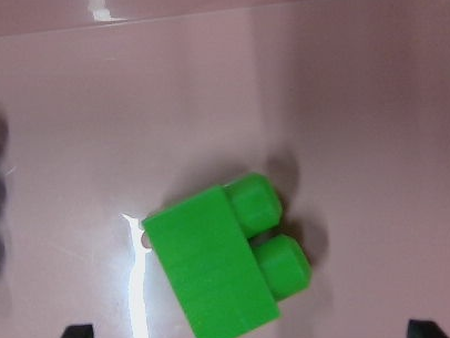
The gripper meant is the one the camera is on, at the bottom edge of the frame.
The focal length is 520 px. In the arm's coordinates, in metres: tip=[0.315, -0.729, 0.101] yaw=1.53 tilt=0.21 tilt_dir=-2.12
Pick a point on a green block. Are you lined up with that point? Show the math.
Green block: at (225, 258)
Where the gripper would land: (264, 279)
Error right in the picture ~ -0.017 m
Error up in the picture ~ 0.008 m
Picture right, in the arm's axes = (cos(yaw), sin(yaw)) = (cos(1.53), sin(1.53)) = (0.041, 0.999)
Picture up, in the arm's axes = (-sin(yaw), cos(yaw)) = (-0.999, 0.041)
Move = error right * picture right + error up * picture up = -0.017 * (0.041, 0.999) + 0.008 * (-0.999, 0.041) = (-0.009, -0.017) m
Goal = tip + move = (0.315, -0.729) + (-0.009, -0.017) = (0.306, -0.746) m
Distance to move = sqrt((-0.009)**2 + (-0.017)**2) = 0.019 m
Lined up (within 0.02 m)? 0.019 < 0.02, so yes
